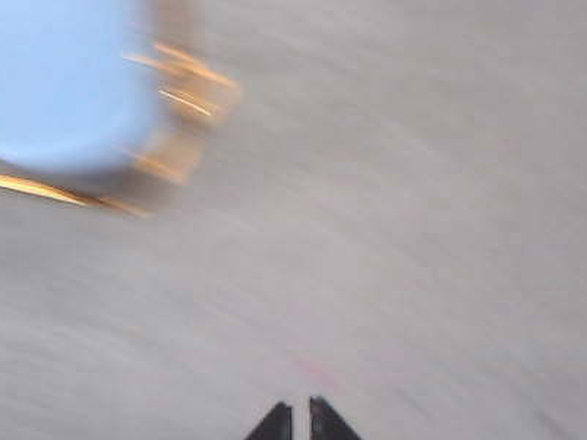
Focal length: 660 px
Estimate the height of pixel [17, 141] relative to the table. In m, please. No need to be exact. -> It's 0.05 m up.
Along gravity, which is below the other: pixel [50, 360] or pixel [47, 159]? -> It's pixel [50, 360].
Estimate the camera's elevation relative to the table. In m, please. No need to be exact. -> It's 0.22 m up.
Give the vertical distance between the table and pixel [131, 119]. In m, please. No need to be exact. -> It's 0.05 m up.
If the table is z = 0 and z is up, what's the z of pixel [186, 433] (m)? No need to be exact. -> Its height is 0.00 m.
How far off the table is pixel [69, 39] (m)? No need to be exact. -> It's 0.09 m up.
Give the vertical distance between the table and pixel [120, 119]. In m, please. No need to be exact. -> Its height is 0.05 m.
